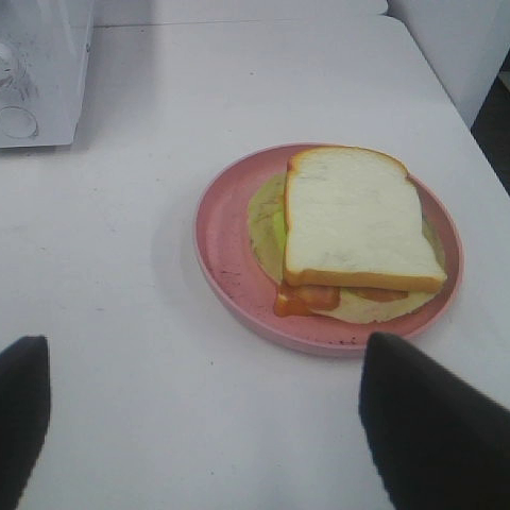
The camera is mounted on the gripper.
Euclidean distance to the sandwich @ <350, 227> from fingertips: 0.30 metres.
measured fingertip distance to the pink plate @ <222, 250>: 0.32 metres.
